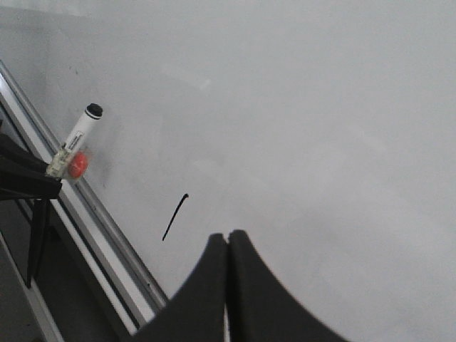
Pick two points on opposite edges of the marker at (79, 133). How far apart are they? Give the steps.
Actual span ≈ 8.8 cm
Edges: (51, 176), (98, 105)
Span in the image = sqrt((98 - 51)^2 + (176 - 105)^2) = 85 px
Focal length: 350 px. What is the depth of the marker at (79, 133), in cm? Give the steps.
Distance = focal length * actual span / span in the image = 350 * 8.8 / 85 = 36.2 cm
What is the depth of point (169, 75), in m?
0.30
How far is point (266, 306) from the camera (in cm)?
7.2
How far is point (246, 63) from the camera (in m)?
0.24
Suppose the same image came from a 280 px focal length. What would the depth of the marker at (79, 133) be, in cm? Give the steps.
Distance = focal length * actual span / span in the image = 280 * 8.8 / 85 = 29.0 cm
